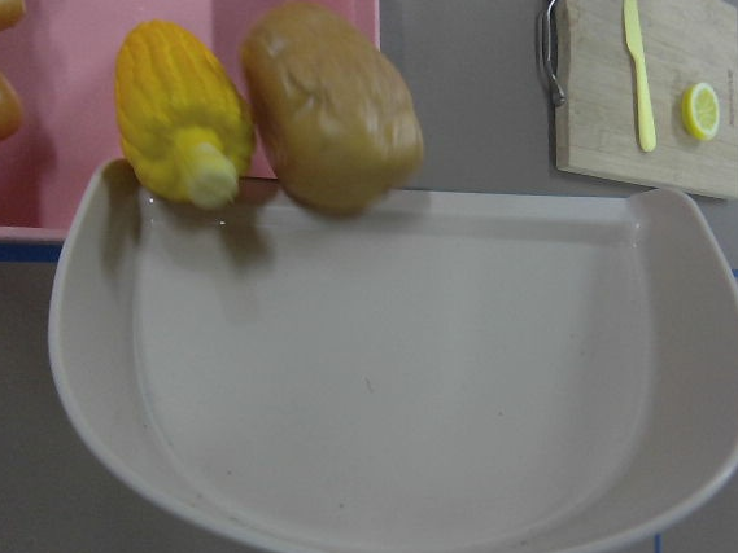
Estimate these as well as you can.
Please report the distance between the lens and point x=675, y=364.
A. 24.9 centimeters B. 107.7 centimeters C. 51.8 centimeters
A
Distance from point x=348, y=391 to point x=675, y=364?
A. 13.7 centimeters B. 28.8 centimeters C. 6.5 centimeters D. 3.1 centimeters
A
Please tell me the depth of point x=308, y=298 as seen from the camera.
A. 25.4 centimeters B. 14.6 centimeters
A
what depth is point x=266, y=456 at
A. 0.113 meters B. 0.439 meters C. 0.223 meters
C
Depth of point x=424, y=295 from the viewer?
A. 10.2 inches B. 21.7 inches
A
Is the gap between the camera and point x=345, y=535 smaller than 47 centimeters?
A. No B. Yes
B
